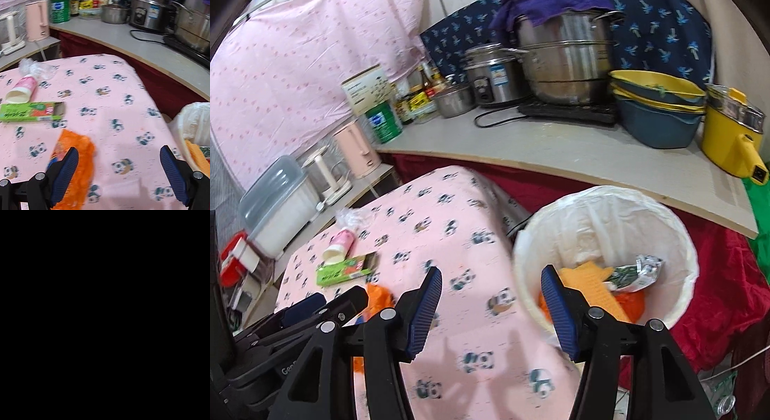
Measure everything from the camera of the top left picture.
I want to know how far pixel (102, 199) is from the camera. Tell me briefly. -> I'd estimate 18.6cm.
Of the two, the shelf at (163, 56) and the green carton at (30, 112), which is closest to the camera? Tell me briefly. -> The green carton is closer to the camera.
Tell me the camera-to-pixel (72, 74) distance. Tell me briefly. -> I'd estimate 40.8cm.
